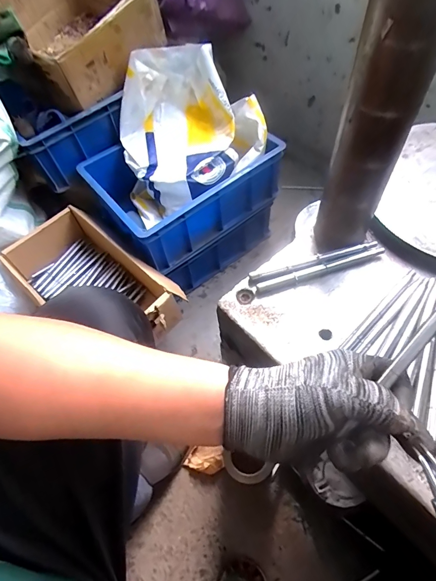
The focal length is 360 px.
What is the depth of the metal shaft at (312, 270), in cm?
44.0
